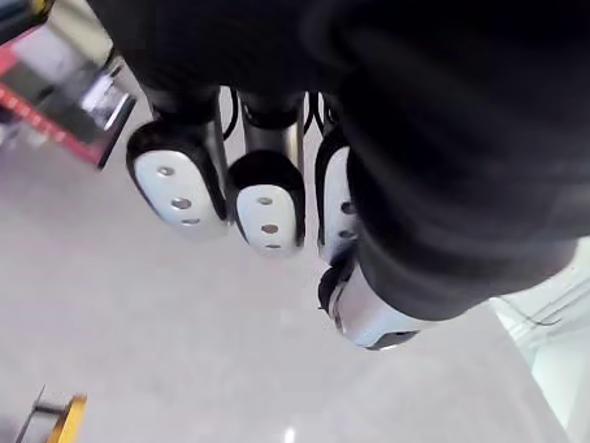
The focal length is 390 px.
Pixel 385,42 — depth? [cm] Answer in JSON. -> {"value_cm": 5.9}
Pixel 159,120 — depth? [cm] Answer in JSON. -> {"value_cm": 10.6}
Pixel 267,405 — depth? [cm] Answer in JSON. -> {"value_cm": 69.2}
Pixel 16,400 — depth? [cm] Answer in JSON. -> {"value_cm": 50.9}
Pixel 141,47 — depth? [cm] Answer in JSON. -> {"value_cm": 8.2}
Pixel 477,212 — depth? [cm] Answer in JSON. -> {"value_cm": 6.1}
